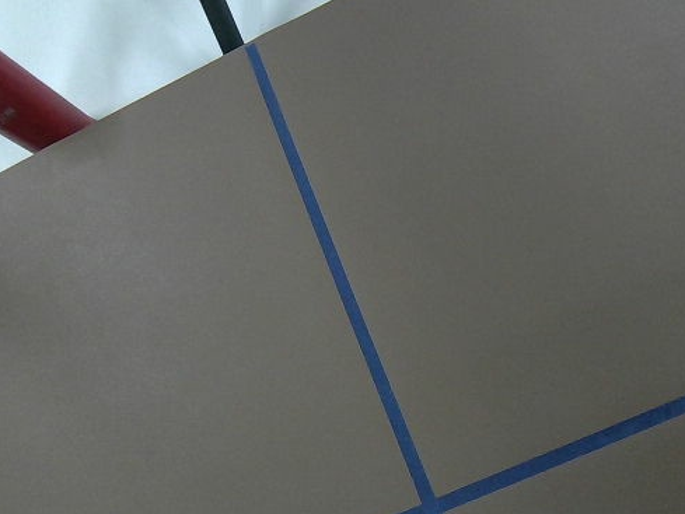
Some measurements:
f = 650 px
The spot at pixel (552, 474) is how far from the camera? I need it in centimetres. Roughly is fine. Leave out the unit. -> 41
How far into the scene is the spot at pixel (329, 493), counting from the camera? I need it in centimetres. Roughly is fine. Leave out the unit. -> 44
The spot at pixel (315, 335) — depth? I need it in centimetres. Roughly is fine. Leave out the unit. -> 48
Can you estimate how far the spot at pixel (223, 510) is from the spot at pixel (552, 474)? I need it in centimetres. Roughly is fine. Leave out the unit. -> 23
In this picture, how far from the camera is the spot at pixel (167, 437)? I need it in centimetres. Roughly is fine. Leave out the unit. -> 49
Checking: how far is the spot at pixel (164, 111) from my camera right now? I need it in centimetres. Roughly is fine. Leave out the unit. -> 57
From the camera, how far is the spot at pixel (223, 510)? I need it in centimetres. Roughly is fine. Leave out the unit. -> 46
What distance separates the spot at pixel (121, 102) from the camera? I need it in centimetres. Roughly is fine. Leave out the unit. -> 70
